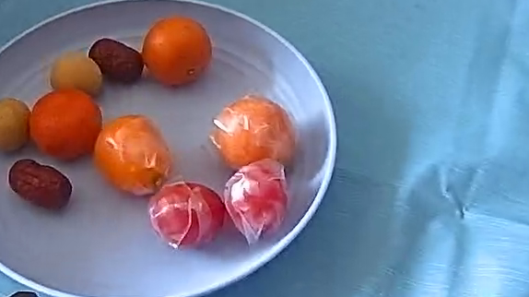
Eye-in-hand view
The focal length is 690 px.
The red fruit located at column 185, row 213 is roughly 0.033 meters across.
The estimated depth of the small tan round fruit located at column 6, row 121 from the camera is 0.344 meters.
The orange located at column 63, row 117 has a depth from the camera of 0.342 meters.
